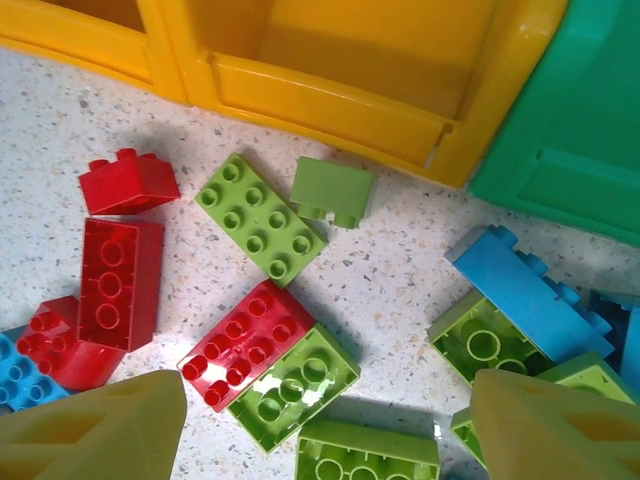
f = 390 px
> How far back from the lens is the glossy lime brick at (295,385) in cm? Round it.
19
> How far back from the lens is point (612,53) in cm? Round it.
10
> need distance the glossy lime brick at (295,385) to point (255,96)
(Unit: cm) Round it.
13
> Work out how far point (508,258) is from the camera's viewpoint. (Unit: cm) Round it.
15
